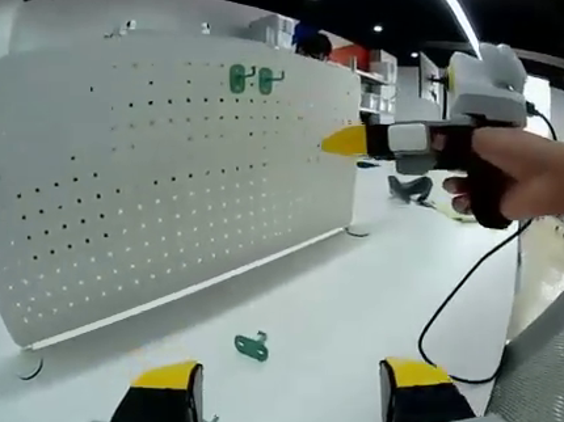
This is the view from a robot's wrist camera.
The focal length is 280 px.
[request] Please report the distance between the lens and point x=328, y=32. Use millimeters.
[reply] Around 3972 mm.
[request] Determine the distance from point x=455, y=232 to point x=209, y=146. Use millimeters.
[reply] It's about 656 mm.
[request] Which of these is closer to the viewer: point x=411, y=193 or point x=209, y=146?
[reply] Should be point x=209, y=146.
